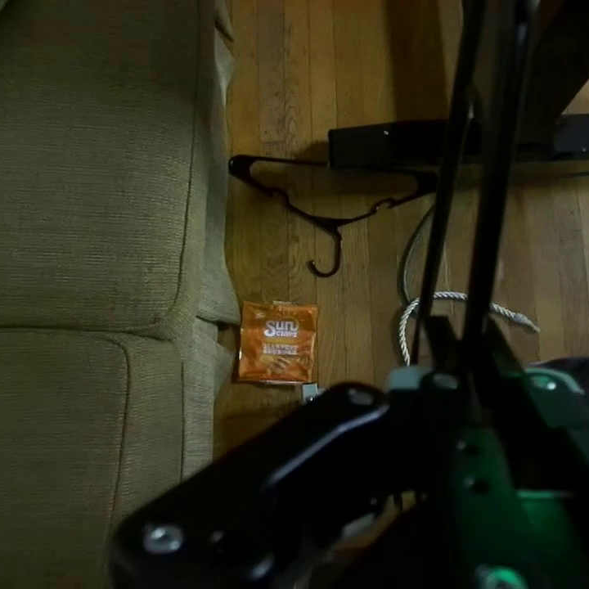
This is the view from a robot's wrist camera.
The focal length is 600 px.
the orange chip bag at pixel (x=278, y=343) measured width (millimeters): 148
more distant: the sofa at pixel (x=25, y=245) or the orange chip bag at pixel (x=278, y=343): orange chip bag
